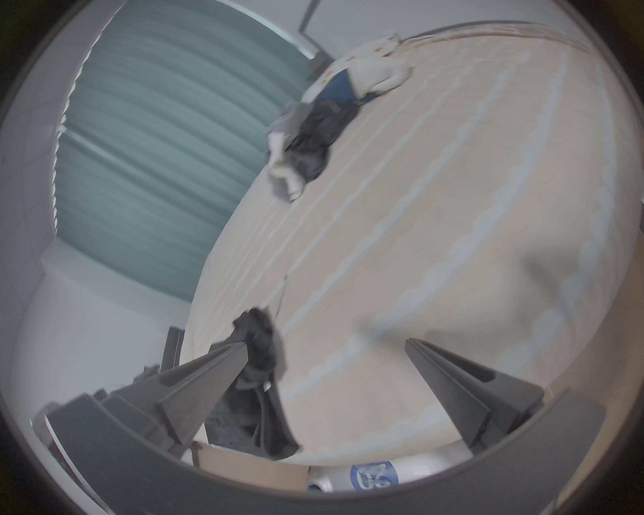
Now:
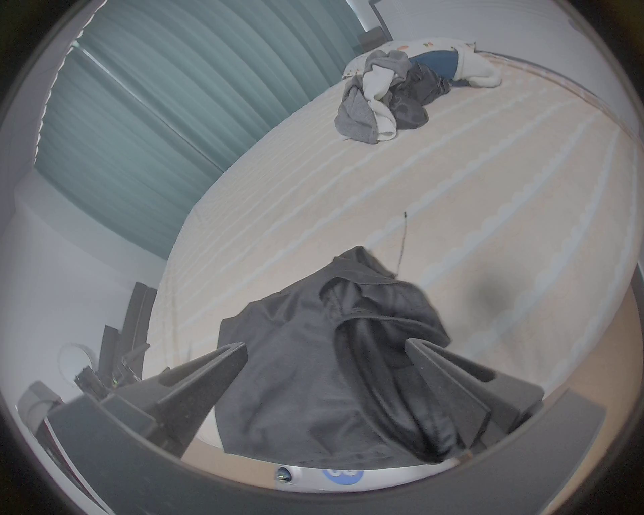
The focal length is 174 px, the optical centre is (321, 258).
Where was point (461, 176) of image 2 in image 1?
[324, 232]
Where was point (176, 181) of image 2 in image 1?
[188, 235]
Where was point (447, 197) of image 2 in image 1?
[310, 257]
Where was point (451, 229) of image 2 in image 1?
[303, 289]
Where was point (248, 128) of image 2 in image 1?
[237, 178]
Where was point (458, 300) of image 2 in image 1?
[295, 349]
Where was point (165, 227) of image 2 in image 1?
[188, 275]
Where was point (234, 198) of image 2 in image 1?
[225, 255]
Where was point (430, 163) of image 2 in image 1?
[311, 221]
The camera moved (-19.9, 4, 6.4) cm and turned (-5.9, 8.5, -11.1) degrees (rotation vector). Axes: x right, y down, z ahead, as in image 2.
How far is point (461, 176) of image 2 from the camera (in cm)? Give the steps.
Same point in image 1: (324, 232)
Lens distortion: too large to triangulate
Depth: about 17.2 cm
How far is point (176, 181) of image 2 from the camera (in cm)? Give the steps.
Same point in image 1: (188, 235)
Lens distortion: too large to triangulate
Depth: about 130.2 cm
